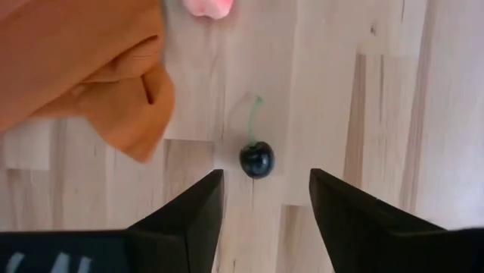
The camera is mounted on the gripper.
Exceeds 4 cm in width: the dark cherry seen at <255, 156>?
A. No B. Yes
A.
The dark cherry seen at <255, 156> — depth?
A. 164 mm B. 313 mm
A.
